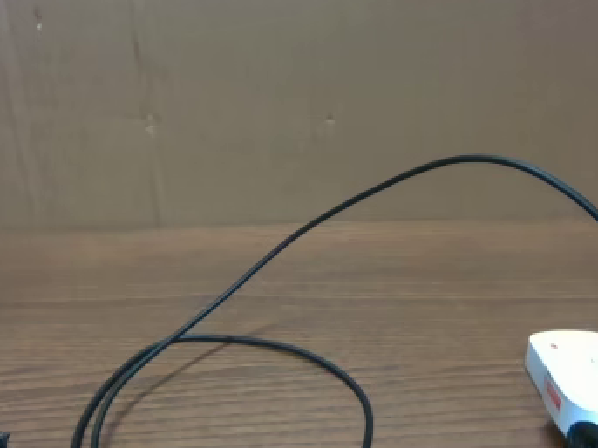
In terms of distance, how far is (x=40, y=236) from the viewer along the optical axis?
2.081 ft

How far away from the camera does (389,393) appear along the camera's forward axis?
1.232 ft

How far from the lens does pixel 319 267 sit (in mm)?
542

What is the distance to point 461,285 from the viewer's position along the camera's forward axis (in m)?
0.501

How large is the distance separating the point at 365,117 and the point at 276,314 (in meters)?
0.246

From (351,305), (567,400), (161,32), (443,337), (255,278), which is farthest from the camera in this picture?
(161,32)

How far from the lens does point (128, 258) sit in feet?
1.880

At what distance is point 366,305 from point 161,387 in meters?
0.182

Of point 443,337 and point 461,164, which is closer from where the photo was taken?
point 443,337

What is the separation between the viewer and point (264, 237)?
1.987 ft

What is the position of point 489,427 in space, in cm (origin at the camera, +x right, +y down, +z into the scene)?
(11.6, 12.5, 34.3)

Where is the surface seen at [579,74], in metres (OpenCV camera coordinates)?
(0.284, -0.151, 0.579)

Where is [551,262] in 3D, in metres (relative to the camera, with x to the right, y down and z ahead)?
(0.237, 0.036, 0.533)

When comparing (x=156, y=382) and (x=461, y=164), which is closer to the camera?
(x=156, y=382)

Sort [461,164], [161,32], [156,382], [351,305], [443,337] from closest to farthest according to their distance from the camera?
[156,382]
[443,337]
[351,305]
[161,32]
[461,164]

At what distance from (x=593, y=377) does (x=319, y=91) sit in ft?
1.275

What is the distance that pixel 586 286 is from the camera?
490 millimetres

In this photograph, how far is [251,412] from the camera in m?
0.362

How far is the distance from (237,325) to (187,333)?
0.041 meters

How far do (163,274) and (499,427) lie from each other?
32.8 cm

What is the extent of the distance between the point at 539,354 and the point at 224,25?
420mm

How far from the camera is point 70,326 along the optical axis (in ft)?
1.511
